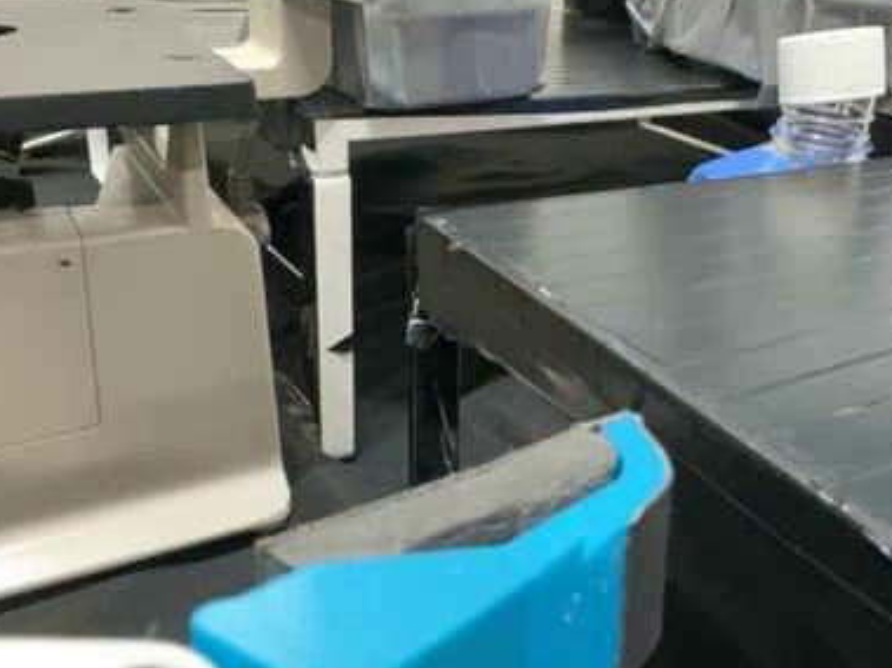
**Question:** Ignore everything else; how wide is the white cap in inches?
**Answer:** The width across the white cap works out to 1.0 inches.

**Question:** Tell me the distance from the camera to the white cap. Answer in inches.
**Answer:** Along the camera's viewing axis, the white cap is 15.0 inches out.

